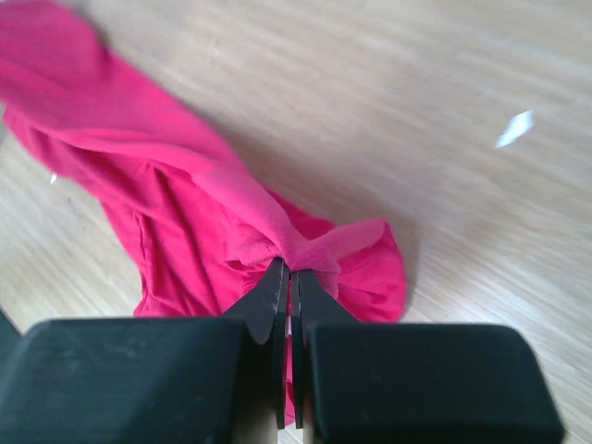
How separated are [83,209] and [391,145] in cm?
38.6

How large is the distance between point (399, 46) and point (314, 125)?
9.6 cm

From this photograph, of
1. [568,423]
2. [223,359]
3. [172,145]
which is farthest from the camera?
[172,145]

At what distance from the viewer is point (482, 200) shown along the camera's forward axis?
275 mm

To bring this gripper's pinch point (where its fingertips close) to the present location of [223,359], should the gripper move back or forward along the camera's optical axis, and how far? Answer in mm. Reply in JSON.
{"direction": "back", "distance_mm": 114}

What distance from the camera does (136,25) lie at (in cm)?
42.4

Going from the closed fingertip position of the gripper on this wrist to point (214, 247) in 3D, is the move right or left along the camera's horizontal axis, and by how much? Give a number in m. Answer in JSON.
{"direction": "left", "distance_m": 0.080}

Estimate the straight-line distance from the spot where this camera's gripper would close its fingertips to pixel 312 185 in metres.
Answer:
0.190

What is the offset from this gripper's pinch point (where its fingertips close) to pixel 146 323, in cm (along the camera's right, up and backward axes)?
(-1.2, 0.8, 11.4)

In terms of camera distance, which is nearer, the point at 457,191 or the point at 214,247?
the point at 457,191

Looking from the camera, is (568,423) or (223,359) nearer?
(223,359)

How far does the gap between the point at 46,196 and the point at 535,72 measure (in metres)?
0.568

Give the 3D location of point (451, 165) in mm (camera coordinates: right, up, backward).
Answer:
(122, 44, -284)

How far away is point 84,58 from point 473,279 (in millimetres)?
482

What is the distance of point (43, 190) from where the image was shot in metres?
0.491

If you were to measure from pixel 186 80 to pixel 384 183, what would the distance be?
246mm

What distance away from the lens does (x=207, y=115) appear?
0.381 m

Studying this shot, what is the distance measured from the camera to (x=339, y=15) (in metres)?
0.323

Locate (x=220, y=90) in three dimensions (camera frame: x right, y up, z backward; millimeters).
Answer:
(-80, 136, -374)

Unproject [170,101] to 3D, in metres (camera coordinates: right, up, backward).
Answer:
(-0.136, 0.129, -0.388)

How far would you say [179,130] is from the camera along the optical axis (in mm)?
368

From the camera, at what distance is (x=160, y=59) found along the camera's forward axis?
40.8 cm

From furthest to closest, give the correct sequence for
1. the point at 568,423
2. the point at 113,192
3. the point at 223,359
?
the point at 113,192 → the point at 568,423 → the point at 223,359

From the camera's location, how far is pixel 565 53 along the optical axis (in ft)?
0.835

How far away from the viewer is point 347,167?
1.044 feet

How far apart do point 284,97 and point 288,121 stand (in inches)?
0.95
